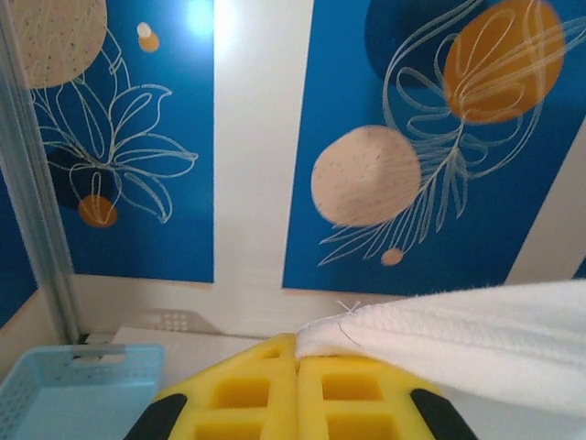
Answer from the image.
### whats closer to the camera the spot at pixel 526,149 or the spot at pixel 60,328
the spot at pixel 526,149

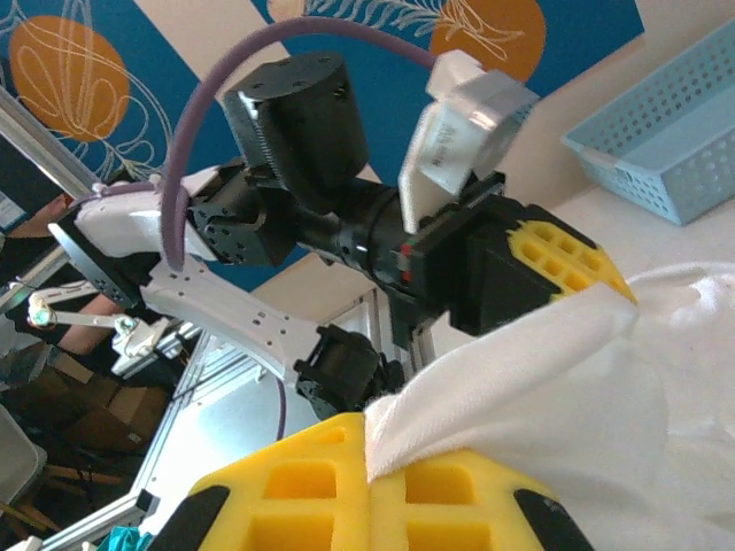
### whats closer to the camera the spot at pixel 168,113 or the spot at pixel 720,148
the spot at pixel 720,148

